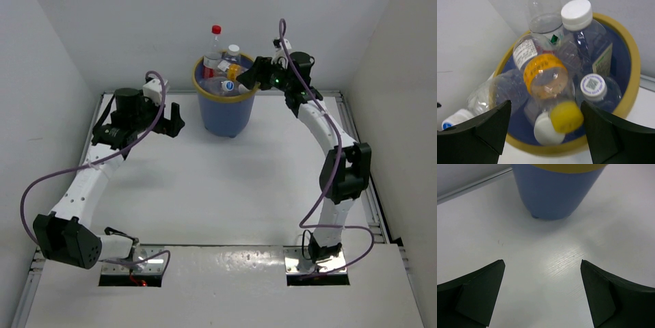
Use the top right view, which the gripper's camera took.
Q1. lateral offset of the orange label near <544, 61> from the end effector's fingertips. Tell me briefly.
A1. Roughly 0.2 centimetres left for the orange label near <544, 61>.

Q2. How deep is the orange label near <544, 61> relative to the fingertips, in the gripper's pointing direction? Tell me briefly.
A2. Approx. 4.6 centimetres.

